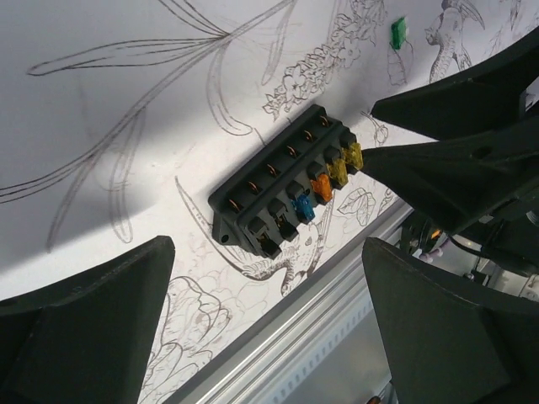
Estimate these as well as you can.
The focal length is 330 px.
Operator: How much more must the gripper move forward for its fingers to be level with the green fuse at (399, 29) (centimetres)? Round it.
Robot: 16
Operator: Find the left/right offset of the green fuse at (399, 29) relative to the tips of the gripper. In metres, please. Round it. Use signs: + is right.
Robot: 0.10
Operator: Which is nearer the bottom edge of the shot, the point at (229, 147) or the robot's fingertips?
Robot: the robot's fingertips
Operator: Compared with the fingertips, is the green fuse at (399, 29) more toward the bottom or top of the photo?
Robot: top
